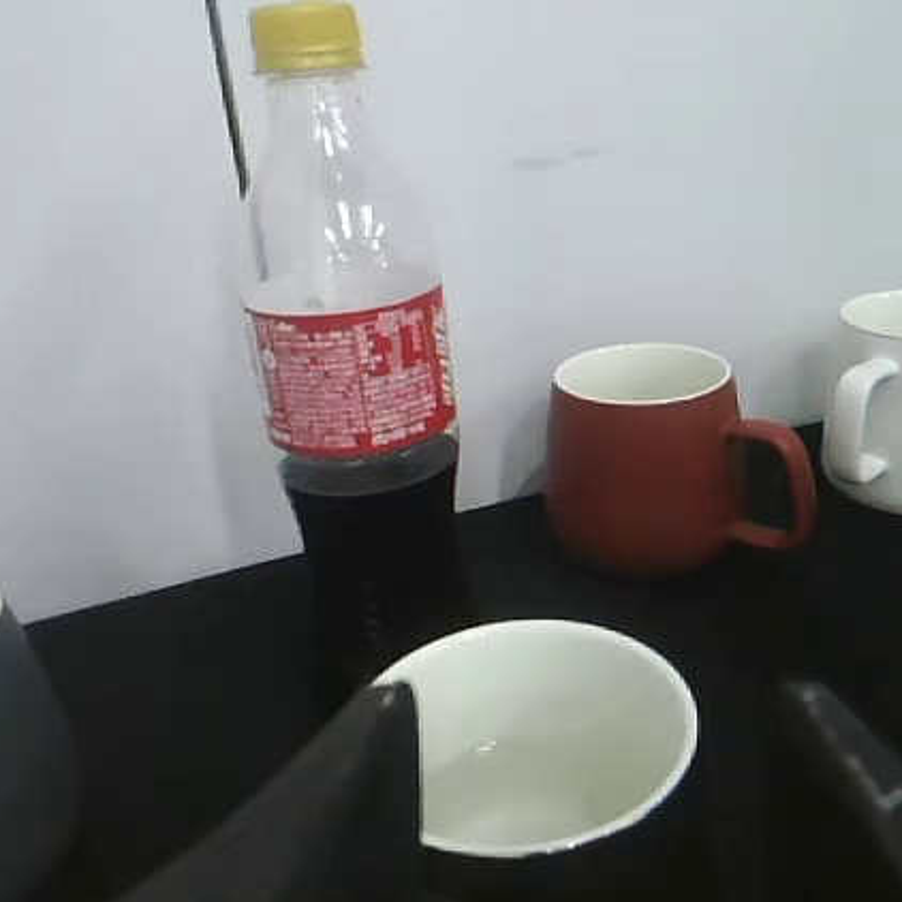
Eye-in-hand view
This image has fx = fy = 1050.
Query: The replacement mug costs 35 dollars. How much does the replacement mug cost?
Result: The replacement mug costs 35 dollars.
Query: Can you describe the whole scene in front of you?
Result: Several drinking vessels and a partly filled plastic bottle of dark liquid stand on a black surface in front of a pale wall. A cup with a white interior sits close to the camera, between the dark tips of the gripper. Part of a dark grey object shows at the left edge.
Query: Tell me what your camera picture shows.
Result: It shows a gripper reaching toward an open cup on a black surface, with a bottle of dark drink and more mugs behind it.
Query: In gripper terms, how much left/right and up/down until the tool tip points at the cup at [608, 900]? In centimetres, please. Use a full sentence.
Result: Relative to where the gripper currently aims, the cup at [608, 900] lies 0.5 centimeters to the right and 7.7 centimeters down.
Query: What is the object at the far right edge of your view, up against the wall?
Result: A white mug
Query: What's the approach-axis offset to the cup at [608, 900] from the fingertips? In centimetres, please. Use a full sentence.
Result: Moving straight along its axis, the tool tip reaches the level of the cup at [608, 900] after 6.5 centimeters.
